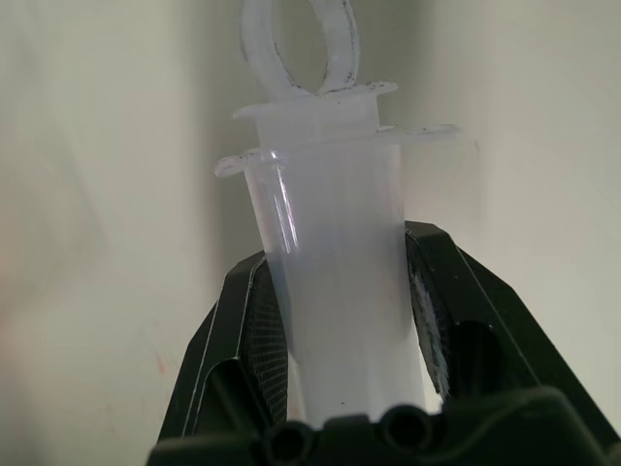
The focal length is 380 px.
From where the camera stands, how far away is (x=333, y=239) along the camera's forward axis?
8.0 cm

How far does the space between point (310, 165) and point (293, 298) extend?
0.03 meters

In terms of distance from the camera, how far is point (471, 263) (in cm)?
7.1

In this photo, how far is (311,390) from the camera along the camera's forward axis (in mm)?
93

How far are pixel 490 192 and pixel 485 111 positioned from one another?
0.092 ft

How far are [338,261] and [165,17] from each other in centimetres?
14.8

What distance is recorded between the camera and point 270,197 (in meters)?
0.08

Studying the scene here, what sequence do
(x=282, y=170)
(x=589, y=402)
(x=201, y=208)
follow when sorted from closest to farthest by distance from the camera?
1. (x=589, y=402)
2. (x=282, y=170)
3. (x=201, y=208)

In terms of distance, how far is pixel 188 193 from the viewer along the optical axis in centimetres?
17.4

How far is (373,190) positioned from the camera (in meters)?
0.08

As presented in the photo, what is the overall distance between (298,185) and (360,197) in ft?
0.04

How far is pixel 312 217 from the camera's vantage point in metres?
0.08

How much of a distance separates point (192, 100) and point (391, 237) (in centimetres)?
12.3

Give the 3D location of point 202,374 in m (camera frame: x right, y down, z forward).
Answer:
(-0.017, 0.023, 0.062)

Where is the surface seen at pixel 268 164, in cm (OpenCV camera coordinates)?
(-0.8, -1.4, 7.8)

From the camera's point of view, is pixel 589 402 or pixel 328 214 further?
pixel 328 214

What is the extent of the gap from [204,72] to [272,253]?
4.40 inches

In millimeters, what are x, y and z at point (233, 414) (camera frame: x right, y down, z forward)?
(-12, 30, 63)

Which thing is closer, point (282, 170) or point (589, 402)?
point (589, 402)

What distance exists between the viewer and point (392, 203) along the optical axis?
0.267 feet

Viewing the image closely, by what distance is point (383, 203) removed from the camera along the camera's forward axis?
8.0cm

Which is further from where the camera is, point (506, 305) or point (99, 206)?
point (99, 206)

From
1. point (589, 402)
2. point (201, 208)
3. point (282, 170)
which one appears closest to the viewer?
point (589, 402)
